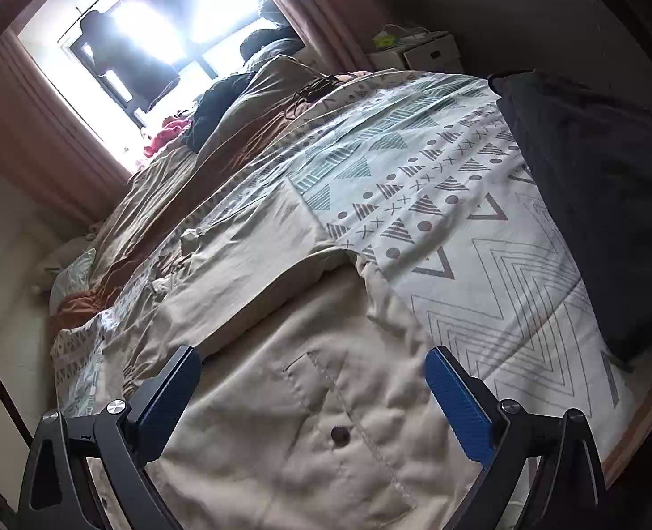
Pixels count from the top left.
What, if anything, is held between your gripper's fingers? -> Nothing, it looks empty.
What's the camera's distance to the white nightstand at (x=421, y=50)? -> Around 102.8 cm
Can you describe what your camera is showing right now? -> A beige garment with a dark button lies on a bed with patterned white bedding, with a dark pillow on the right, a bright window and pink curtains behind, and my open gripper in front.
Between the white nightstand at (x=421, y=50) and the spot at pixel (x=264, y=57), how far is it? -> Around 87.0 cm
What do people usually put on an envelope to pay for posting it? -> A postage stamp.
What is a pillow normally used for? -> It supports a person's head while they rest or sleep.
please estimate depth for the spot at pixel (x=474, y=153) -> Around 31.5 cm
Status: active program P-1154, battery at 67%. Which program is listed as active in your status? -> The active program is P-1154.
